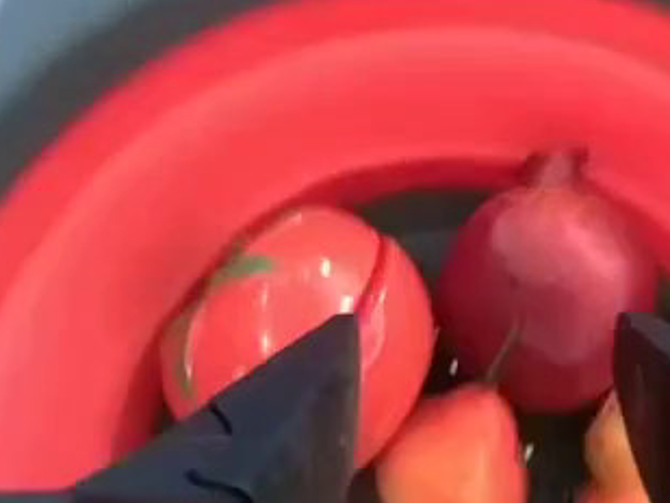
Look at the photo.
The depth of the point at (387, 341) is 14cm.
The depth of the point at (213, 330) is 13cm.
The depth of the point at (178, 74) is 14cm.
The depth of the point at (547, 146) is 15cm.
The depth of the point at (174, 406) is 14cm.
